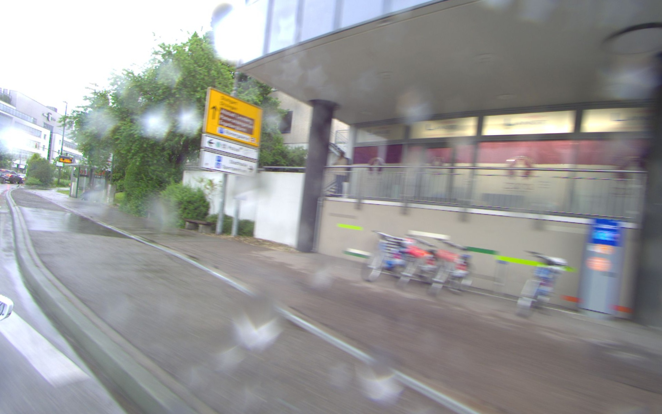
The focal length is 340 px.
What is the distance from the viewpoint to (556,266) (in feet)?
21.0

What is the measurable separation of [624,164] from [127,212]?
21.5 metres

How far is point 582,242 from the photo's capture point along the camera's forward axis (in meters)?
7.16

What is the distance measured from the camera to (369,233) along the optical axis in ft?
33.8

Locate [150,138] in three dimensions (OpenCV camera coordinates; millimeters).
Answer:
(-9578, -3917, 17897)

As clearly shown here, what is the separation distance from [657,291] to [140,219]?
1994 centimetres

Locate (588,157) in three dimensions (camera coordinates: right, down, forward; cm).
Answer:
(673, -149, 896)

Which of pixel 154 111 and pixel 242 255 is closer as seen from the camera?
pixel 242 255

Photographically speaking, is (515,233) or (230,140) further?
(230,140)

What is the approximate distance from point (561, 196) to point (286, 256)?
7887mm

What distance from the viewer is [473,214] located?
843 cm

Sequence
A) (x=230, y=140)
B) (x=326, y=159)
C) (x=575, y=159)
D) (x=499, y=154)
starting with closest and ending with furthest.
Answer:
(x=575, y=159)
(x=499, y=154)
(x=326, y=159)
(x=230, y=140)

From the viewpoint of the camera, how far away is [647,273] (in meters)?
6.33

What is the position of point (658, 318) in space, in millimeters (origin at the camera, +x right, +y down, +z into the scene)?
(5877, 1777, 6143)

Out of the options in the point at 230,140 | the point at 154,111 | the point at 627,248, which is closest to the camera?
the point at 627,248

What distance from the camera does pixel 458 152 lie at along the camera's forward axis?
1094cm

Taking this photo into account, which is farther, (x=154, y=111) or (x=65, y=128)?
(x=154, y=111)

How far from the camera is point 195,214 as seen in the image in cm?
1616

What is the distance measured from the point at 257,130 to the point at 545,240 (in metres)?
10.7

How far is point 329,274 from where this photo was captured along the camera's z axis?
8.31m

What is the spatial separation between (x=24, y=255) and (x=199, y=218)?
34.0 feet

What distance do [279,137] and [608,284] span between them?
71.5 feet

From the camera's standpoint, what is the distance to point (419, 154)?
1179 centimetres
